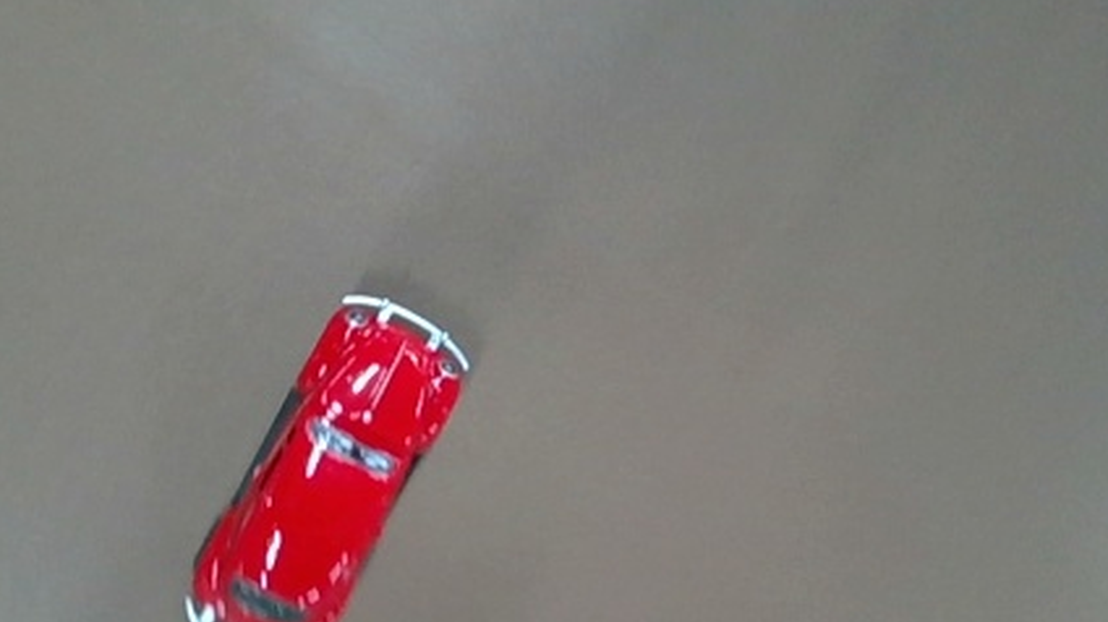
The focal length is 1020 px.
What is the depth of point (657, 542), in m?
0.34
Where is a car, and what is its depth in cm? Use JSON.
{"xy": [280, 563], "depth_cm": 29.3}
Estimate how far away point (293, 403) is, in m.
0.30
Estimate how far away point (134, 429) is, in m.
0.31
